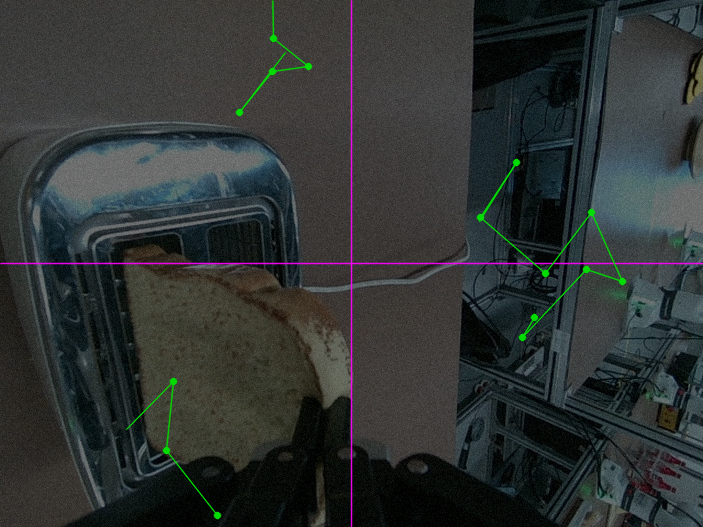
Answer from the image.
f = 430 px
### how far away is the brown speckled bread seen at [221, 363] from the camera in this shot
17.3 centimeters

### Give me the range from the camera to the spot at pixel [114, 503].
9.8 centimeters

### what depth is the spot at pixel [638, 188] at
155.3 centimeters

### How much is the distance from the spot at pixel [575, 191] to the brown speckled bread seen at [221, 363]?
130.7 centimeters

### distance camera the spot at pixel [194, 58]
39.2 centimeters

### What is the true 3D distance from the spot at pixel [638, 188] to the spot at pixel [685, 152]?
68.2 centimeters

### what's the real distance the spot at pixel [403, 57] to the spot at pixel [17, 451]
60.6 centimeters

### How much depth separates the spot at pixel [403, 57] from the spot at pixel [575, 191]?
66.6 centimeters

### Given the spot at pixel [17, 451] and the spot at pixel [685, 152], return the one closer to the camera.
the spot at pixel [17, 451]

